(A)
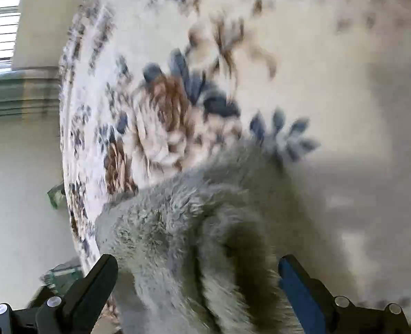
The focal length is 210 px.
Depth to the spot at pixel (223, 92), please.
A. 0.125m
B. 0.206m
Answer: B.
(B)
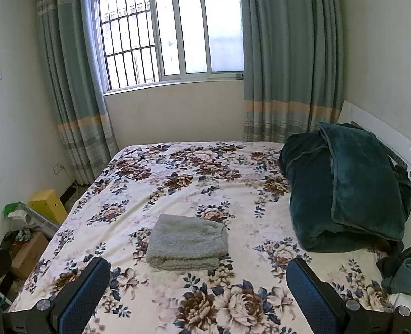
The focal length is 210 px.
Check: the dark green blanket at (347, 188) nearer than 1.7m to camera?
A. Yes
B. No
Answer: A.
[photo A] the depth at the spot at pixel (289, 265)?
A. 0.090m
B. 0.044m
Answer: A.
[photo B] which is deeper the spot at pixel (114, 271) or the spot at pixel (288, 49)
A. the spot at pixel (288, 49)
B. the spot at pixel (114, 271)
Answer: A.
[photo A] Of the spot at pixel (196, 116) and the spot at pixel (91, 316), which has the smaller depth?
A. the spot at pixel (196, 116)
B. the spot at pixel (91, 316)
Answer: B.
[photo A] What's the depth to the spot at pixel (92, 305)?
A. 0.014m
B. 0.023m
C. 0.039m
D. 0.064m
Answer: D.
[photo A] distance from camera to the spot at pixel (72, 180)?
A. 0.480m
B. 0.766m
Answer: B.
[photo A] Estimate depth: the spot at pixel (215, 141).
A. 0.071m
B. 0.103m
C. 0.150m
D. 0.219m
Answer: D.
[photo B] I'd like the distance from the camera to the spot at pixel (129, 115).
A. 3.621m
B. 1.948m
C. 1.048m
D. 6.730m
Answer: B.
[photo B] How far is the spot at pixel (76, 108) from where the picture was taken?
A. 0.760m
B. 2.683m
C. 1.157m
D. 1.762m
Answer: D.
